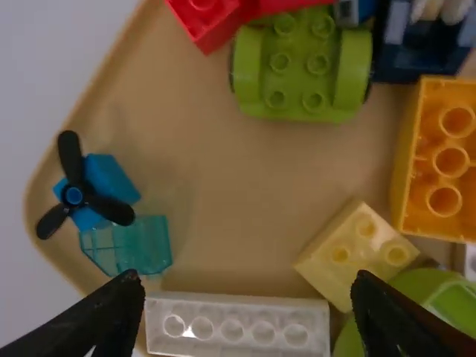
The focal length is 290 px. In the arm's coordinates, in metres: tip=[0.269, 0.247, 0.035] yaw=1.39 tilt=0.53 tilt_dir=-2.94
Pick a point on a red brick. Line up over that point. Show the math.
Red brick: at (207, 22)
Going straight down, the gripper lands at: (271, 249)
Offset right in the image ≈ -0.026 m
Offset up in the image ≈ 0.113 m
Image right, in the arm's axes = (cos(yaw), sin(yaw)) = (cos(1.39), sin(1.39)) = (0.180, 0.984)
Image up, in the arm's axes = (-sin(yaw), cos(yaw)) = (-0.984, 0.180)
Move = offset right × image right + offset up × image up = -0.026 × (0.180, 0.984) + 0.113 × (-0.984, 0.180) = (-0.116, -0.005) m
Goal = tip + move = (0.269, 0.247) + (-0.116, -0.005) = (0.153, 0.242) m
Length of the move = √((-0.116)² + (-0.005)²) = 0.116 m
Lined up already (within 0.02 m)? 0.116 ≥ 0.02, so no
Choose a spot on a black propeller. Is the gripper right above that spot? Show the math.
Black propeller: at (72, 195)
Going straight down, the gripper lands at: (271, 249)
Offset right in the image ≈ -0.099 m
Offset up in the image ≈ 0.030 m
Image right, in the arm's axes = (cos(yaw), sin(yaw)) = (cos(1.39), sin(1.39)) = (0.180, 0.984)
Image up, in the arm's axes = (-sin(yaw), cos(yaw)) = (-0.984, 0.180)
Move = offset right × image right + offset up × image up = -0.099 × (0.180, 0.984) + 0.030 × (-0.984, 0.180) = (-0.047, -0.092) m
Goal = tip + move = (0.269, 0.247) + (-0.047, -0.092) = (0.222, 0.155) m
Length of the move = √((-0.047)² + (-0.092)²) = 0.103 m
Lined up (within 0.02 m)? 0.103 ≥ 0.02, so no
